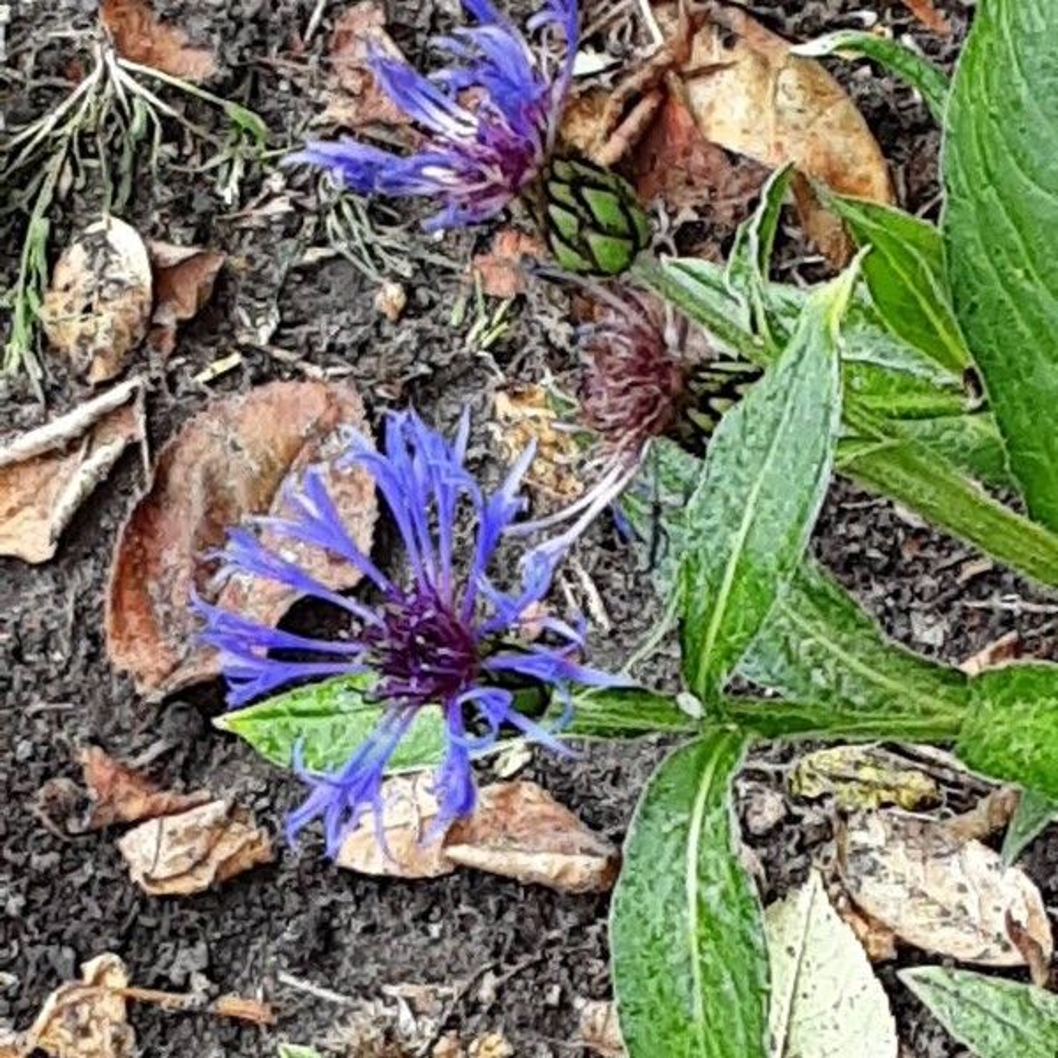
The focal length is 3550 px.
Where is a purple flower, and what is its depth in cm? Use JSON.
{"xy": [408, 618], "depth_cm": 42.2}
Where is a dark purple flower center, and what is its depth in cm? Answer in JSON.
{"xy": [422, 649], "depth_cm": 42.1}
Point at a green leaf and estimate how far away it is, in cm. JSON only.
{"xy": [762, 496], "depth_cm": 41.5}
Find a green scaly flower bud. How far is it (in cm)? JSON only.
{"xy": [591, 219], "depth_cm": 43.9}
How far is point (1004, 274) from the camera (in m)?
0.423
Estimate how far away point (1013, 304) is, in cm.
42.5
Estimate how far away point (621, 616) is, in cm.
61.1
